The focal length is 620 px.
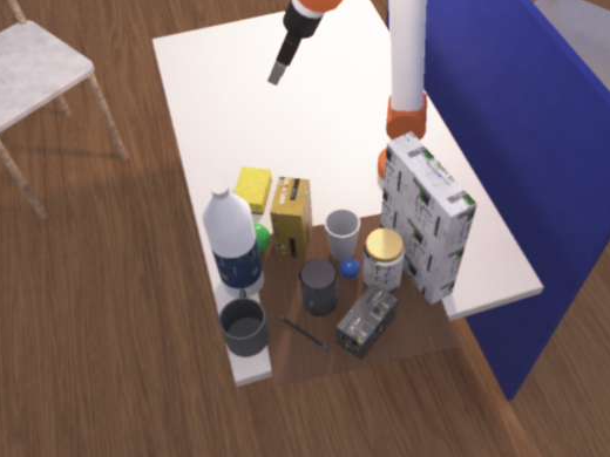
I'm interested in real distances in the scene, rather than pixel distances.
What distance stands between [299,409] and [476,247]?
833 mm

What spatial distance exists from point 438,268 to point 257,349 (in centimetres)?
38.0

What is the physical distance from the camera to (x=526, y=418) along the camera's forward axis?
182.3 cm

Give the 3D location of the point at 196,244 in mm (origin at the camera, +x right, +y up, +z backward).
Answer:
(-389, -57, -2252)

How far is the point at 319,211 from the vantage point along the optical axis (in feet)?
4.663

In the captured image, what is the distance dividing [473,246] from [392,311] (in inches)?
10.63

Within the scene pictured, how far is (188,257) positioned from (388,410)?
877mm

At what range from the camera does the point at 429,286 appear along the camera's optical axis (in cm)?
122.7

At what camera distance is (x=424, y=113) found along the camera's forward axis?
1.304 m

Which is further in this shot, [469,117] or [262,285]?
[469,117]

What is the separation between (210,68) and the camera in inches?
68.07

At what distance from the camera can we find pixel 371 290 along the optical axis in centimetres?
120.8

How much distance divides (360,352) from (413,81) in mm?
538

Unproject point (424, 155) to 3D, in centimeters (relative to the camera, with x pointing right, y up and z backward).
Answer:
(21.2, 13.1, -110.1)

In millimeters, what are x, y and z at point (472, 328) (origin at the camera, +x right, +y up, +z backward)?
(538, -323, -1986)

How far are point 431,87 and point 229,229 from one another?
0.940 m

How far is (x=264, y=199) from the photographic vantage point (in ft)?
4.652

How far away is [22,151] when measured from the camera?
256.3cm

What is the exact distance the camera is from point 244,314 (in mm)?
1255
